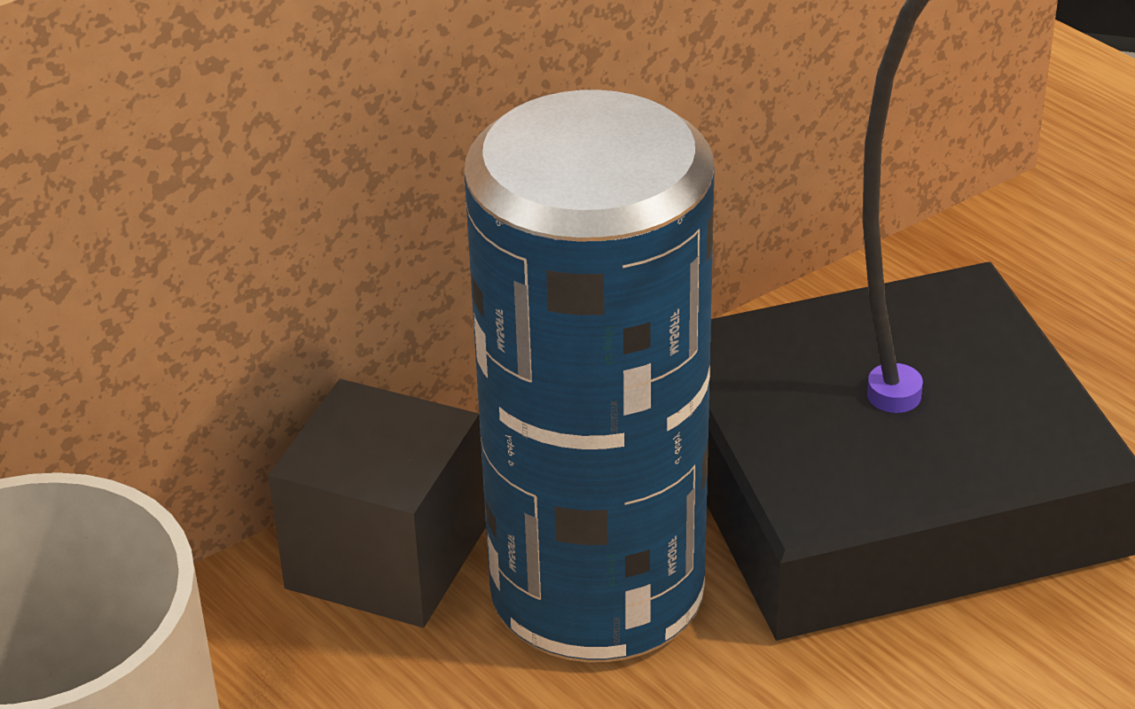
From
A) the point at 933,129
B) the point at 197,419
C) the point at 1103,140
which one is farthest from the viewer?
the point at 1103,140

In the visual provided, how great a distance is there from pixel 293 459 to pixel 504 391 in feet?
0.242

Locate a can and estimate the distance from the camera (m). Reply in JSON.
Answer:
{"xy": [592, 368], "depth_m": 0.485}

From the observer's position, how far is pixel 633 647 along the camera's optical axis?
1.778 feet

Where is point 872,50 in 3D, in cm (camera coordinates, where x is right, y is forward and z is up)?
(8.4, 63.0, 8.4)

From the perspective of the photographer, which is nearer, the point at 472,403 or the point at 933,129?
the point at 472,403

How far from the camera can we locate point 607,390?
0.489 meters

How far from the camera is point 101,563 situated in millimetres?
489

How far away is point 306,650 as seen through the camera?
554 mm

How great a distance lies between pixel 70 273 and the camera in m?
0.507

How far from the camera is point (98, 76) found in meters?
0.484

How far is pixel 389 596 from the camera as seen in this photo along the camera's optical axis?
55.6 cm

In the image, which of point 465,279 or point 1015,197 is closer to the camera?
point 465,279

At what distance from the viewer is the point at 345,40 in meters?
0.519

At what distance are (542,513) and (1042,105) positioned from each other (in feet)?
0.837

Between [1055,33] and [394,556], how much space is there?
0.339m

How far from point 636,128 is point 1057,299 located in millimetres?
212

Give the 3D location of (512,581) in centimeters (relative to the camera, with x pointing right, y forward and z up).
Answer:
(-1.3, 53.9, -5.4)
